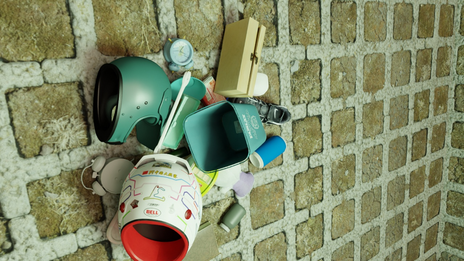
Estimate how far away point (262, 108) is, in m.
1.185
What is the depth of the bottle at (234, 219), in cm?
127.9
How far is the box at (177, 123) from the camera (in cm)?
106.0
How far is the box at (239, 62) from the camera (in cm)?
113.0
